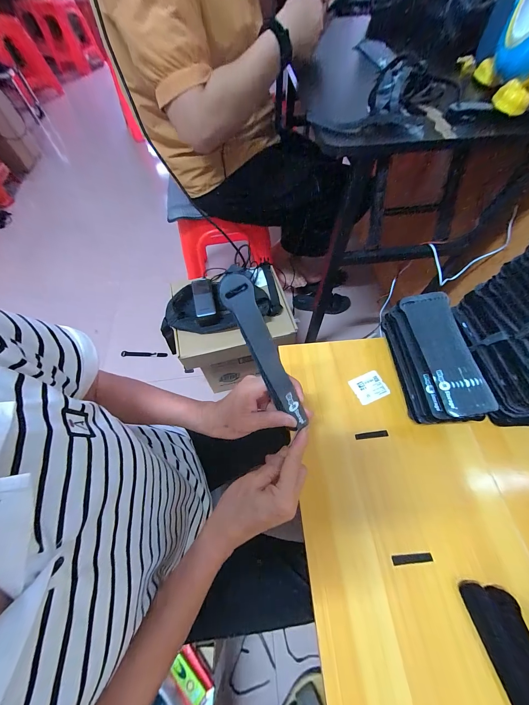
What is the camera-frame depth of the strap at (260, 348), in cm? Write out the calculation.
Edge pixels: (231, 268), (297, 430)
True size parallel to the image plane ≈ 17.0 cm
Size in pixels = √((297 − 231)² + (430 − 268)²) = 175 px
Focal length ≈ 250 px
Depth = focal length × true size ÷ size in pixels = 250 × 17.0 ÷ 175 = 24.3 cm
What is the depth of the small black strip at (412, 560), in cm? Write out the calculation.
Edge pixels: (391, 560), (432, 557)
True size parallel to the image plane ≈ 5.5 cm
Size in pixels = √((432 − 391)² + (560 − 557)²) = 41 px
Depth = focal length × true size ÷ size in pixels = 250 × 5.5 ÷ 41 = 33.5 cm
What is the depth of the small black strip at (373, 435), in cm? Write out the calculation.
Edge pixels: (354, 437), (388, 433)
True size parallel to the image plane ≈ 5.5 cm
Size in pixels = √((388 − 354)² + (437 − 433)²) = 34 px
Depth = focal length × true size ÷ size in pixels = 250 × 5.5 ÷ 34 = 40.4 cm
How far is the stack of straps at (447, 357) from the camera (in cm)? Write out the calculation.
Edge pixels: (405, 297), (463, 420)
True size parallel to the image plane ≈ 22.9 cm
Size in pixels = √((463 − 405)² + (420 − 297)²) = 136 px
Depth = focal length × true size ÷ size in pixels = 250 × 22.9 ÷ 136 = 42.1 cm
